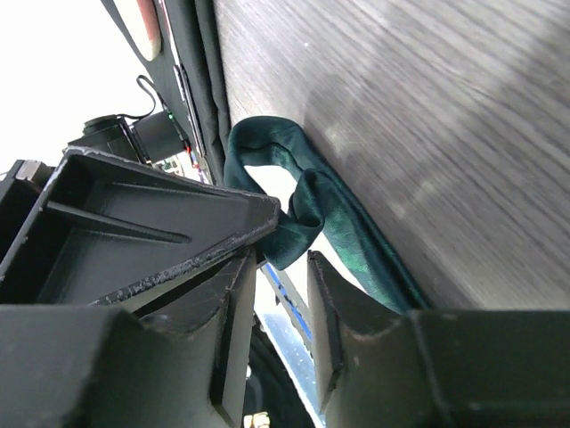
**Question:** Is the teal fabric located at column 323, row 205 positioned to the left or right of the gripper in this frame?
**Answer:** Right

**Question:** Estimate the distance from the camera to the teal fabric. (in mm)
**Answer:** 155mm

